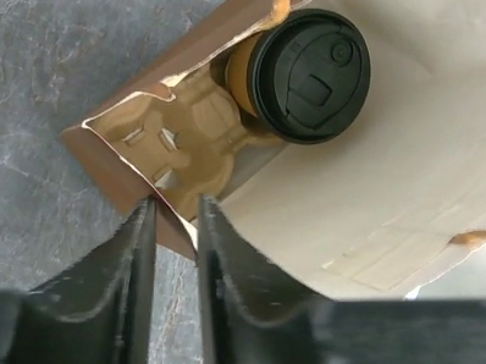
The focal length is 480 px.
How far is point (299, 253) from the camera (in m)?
0.262
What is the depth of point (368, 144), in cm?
32.1
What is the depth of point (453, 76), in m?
0.287
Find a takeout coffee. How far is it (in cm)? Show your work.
Location: (310, 75)
Opposite edges: (250, 114), (364, 43)
Size in the image = sqrt((364 - 250)^2 + (114 - 43)^2) = 134 px
True size: about 8.5 cm
Distance from the camera = focal length * true size / size in the image = 480 * 8.5 / 134 = 30.4 cm
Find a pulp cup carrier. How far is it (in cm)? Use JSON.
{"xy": [192, 127], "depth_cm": 38.2}
